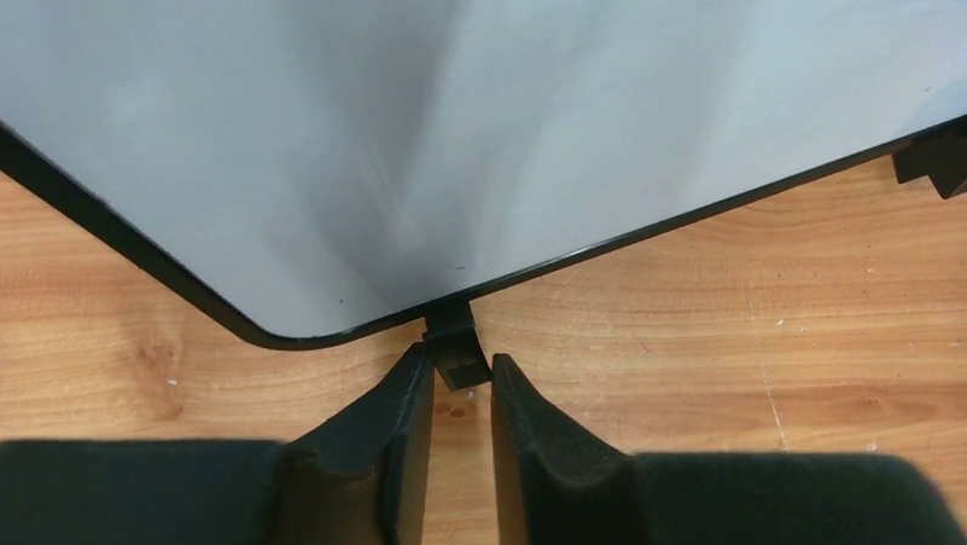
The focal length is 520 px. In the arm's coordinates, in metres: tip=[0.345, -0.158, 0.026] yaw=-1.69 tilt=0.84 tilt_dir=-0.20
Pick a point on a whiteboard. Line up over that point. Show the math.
Whiteboard: pixel (363, 151)
Going straight down, the gripper lands at: (461, 360)
Gap right in the image: about -0.022 m
Gap up in the image: about 0.046 m
Image right, in the arm's axes = (cos(yaw), sin(yaw)) = (cos(-1.69), sin(-1.69)) = (-0.119, -0.993)
Image up, in the arm's axes = (-sin(yaw), cos(yaw)) = (0.993, -0.119)
Move = gap right * image right + gap up * image up = -0.022 * (-0.119, -0.993) + 0.046 * (0.993, -0.119) = (0.048, 0.016) m
Goal = tip + move = (0.345, -0.158) + (0.048, 0.016) = (0.393, -0.142) m
Length of the move = sqrt(0.048^2 + 0.016^2) = 0.051 m
Lined up before the move (within 0.02 m)? 0.051 >= 0.02, so no
